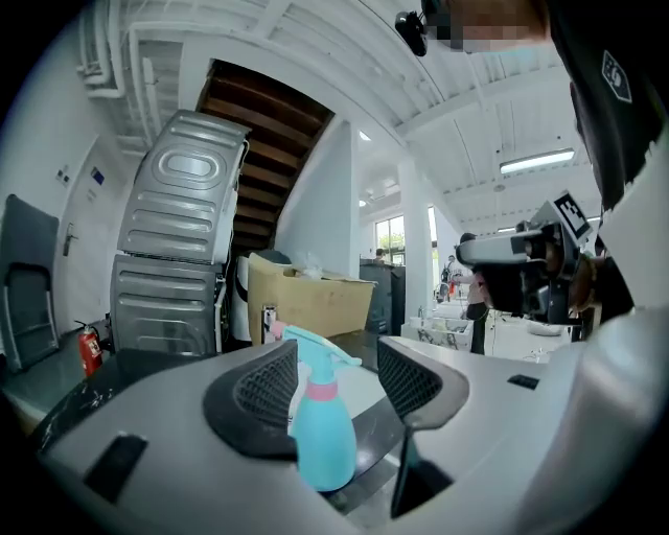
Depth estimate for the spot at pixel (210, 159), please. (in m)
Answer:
about 0.591 m
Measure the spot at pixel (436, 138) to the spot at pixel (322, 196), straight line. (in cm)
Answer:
about 174.8 cm
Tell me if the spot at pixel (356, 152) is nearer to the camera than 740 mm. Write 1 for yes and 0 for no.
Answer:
0
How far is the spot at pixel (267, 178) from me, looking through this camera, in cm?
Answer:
about 162.6 cm
